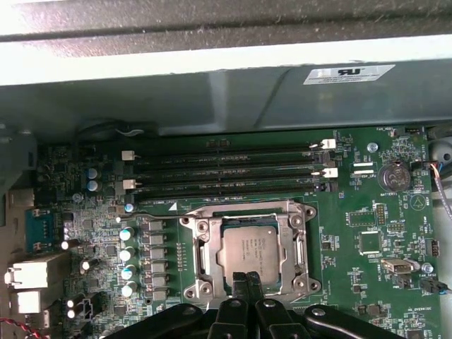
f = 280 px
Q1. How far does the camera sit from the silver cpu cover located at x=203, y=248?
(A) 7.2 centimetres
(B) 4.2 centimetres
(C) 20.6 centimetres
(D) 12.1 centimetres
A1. C

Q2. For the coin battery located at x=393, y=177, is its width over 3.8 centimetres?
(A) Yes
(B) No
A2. B

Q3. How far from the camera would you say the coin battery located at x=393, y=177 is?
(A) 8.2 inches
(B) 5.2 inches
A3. A

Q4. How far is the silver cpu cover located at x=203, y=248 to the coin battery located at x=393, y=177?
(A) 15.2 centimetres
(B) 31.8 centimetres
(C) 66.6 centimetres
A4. A

